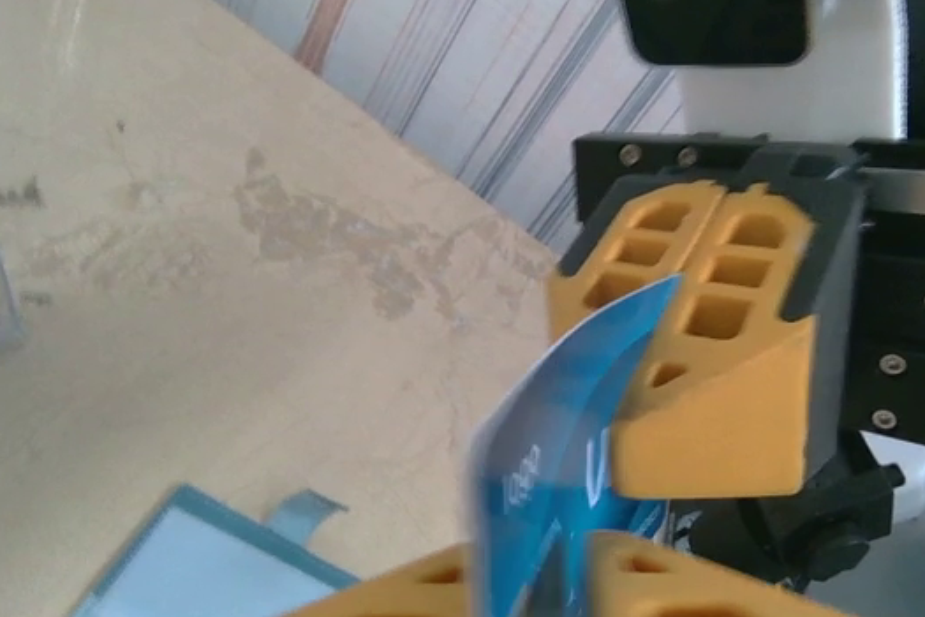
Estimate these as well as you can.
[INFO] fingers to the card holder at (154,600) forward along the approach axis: 12.7 centimeters
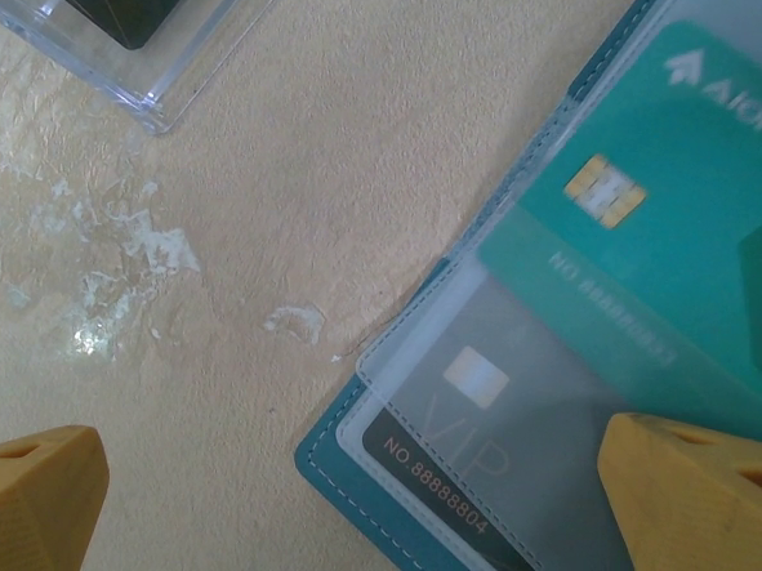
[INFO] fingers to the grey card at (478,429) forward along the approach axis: 0.8 centimeters
